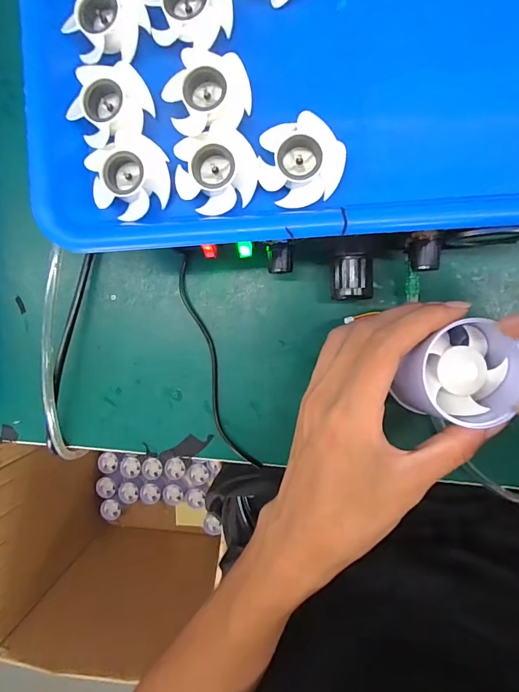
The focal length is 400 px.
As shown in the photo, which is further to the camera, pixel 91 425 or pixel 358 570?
pixel 358 570

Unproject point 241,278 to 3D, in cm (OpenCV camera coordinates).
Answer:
(-1.3, -4.9, 28.9)

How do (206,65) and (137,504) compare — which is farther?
(137,504)

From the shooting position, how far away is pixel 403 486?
202 mm

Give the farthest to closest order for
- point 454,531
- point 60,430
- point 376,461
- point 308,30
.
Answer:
1. point 454,531
2. point 60,430
3. point 308,30
4. point 376,461

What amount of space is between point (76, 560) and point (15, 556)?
0.19 m

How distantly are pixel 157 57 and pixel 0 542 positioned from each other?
793 mm

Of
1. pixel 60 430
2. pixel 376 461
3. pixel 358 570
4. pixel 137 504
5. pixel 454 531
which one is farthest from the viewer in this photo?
pixel 137 504

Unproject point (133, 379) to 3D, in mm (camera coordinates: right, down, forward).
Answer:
(-95, 25, 300)

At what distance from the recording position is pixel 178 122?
212mm

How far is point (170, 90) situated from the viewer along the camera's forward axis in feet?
0.65

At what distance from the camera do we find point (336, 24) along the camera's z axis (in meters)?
0.21

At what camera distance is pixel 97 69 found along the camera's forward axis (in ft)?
0.67

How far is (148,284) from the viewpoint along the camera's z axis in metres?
0.29

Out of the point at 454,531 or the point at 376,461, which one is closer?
the point at 376,461

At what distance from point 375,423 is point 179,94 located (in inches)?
7.49

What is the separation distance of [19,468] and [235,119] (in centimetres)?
75.9

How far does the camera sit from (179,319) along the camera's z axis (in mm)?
293

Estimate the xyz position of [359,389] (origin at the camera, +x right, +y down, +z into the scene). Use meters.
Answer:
(0.046, 0.020, 0.188)

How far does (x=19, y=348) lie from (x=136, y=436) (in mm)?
112

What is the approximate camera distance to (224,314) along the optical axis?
0.29 metres

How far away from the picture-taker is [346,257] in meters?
0.25

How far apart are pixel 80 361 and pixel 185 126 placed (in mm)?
184
